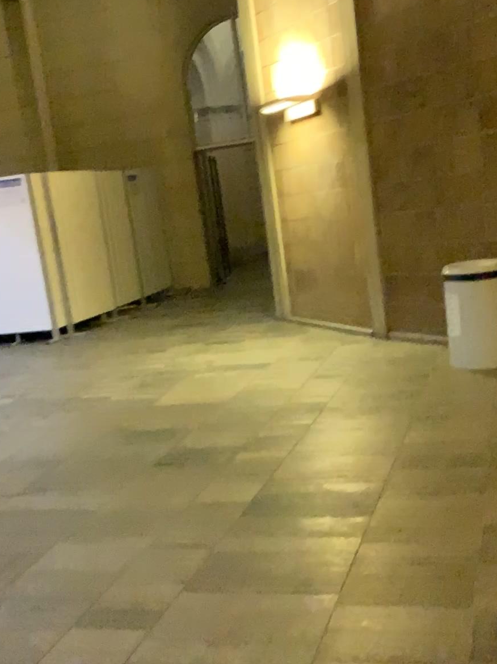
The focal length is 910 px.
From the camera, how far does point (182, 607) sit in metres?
3.18

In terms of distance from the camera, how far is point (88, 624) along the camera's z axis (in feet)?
10.3

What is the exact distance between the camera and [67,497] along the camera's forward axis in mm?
4573

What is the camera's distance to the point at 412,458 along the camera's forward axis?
179 inches

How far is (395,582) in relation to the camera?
317 centimetres

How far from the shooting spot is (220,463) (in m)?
4.84

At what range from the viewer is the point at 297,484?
14.3 feet

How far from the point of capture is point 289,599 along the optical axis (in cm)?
315
